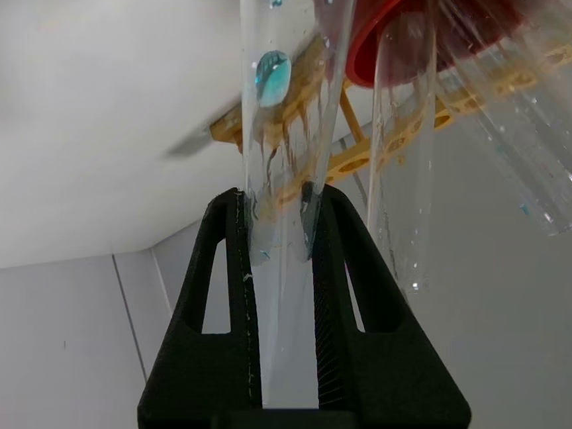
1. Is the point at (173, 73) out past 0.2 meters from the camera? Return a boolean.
True
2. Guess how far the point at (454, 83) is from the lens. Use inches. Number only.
7.2
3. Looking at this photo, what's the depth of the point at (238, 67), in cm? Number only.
29.9
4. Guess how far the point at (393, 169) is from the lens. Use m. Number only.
0.130
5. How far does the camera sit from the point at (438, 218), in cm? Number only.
48.4
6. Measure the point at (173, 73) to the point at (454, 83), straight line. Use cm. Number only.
17.4
